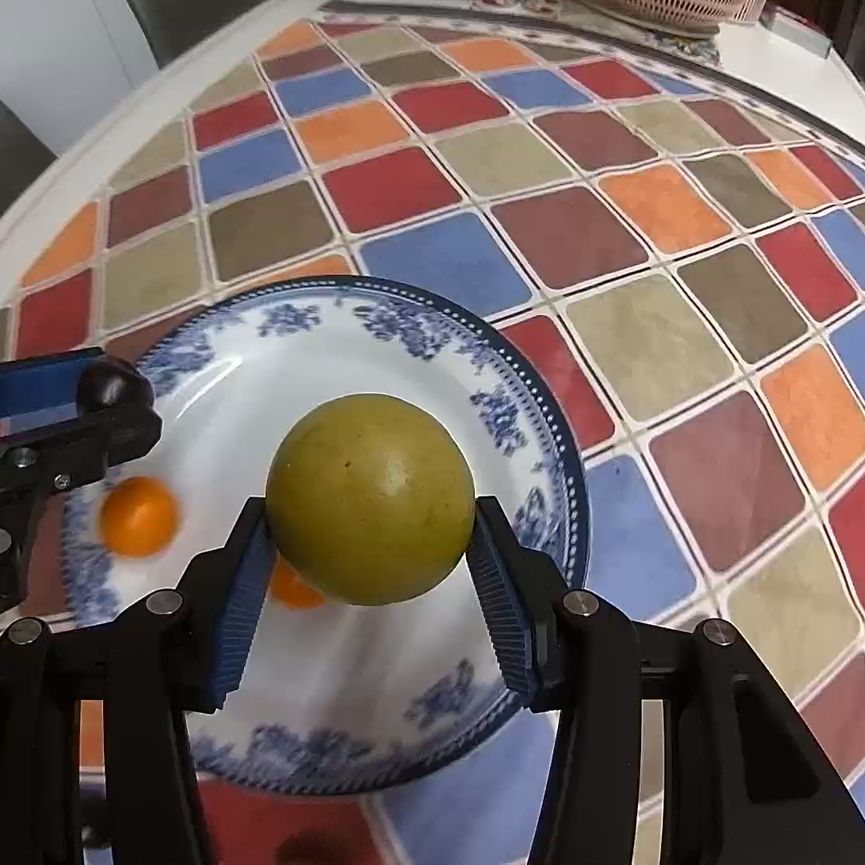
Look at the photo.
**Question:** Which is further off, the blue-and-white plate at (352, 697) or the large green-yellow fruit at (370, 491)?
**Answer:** Farther: the blue-and-white plate

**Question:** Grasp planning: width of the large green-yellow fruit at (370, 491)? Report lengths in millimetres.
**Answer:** The large green-yellow fruit at (370, 491): about 49 mm.

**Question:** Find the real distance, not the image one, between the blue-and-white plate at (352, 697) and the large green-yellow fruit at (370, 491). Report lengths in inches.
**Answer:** It comes to 4.0 in.

